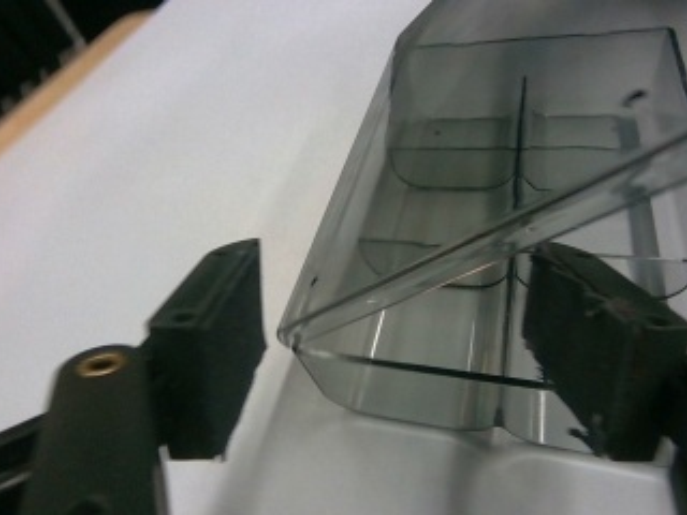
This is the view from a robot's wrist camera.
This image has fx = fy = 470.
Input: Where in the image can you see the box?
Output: (497, 267)
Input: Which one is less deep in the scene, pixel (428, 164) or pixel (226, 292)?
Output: Pixel (226, 292).
